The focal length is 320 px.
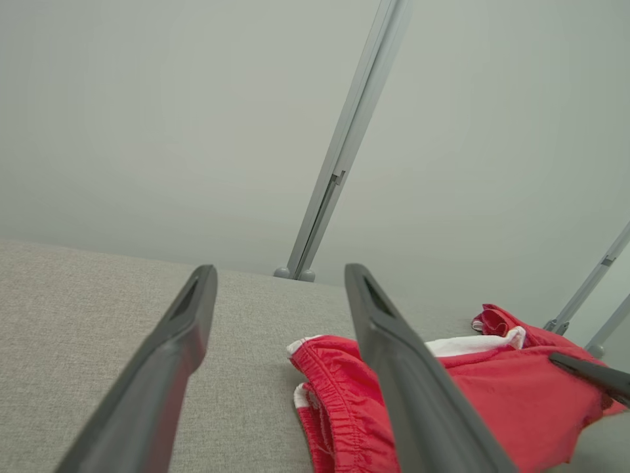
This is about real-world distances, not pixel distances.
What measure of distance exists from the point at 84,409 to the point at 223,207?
1.736ft

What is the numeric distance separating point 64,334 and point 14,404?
7.1cm

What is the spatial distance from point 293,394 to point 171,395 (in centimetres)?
23.4

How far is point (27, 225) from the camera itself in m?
0.580

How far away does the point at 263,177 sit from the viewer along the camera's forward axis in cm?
69.7

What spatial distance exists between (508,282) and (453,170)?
0.477 meters

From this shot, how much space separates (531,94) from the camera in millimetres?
820

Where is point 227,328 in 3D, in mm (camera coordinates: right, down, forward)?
(-90, 95, 323)

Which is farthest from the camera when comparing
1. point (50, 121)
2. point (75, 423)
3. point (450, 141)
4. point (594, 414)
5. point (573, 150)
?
point (573, 150)

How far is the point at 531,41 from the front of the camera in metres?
0.765

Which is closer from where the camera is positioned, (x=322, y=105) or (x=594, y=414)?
(x=594, y=414)

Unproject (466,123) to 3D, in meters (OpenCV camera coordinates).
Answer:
(0.358, -0.267, 0.802)

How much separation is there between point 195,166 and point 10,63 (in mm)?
339

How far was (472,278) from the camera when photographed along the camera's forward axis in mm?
1020

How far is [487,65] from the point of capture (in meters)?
0.757

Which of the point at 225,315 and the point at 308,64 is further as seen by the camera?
the point at 308,64

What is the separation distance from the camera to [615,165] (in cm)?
100.1

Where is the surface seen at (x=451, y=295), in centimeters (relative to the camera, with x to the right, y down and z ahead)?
(42.1, 18.4, 102.4)

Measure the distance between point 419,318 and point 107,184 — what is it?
620 mm

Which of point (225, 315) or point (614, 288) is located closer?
point (225, 315)

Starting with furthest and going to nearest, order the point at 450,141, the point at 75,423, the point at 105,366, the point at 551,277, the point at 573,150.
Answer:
the point at 551,277
the point at 573,150
the point at 450,141
the point at 105,366
the point at 75,423

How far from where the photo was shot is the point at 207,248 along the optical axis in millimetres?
716

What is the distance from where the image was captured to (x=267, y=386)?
0.271 metres
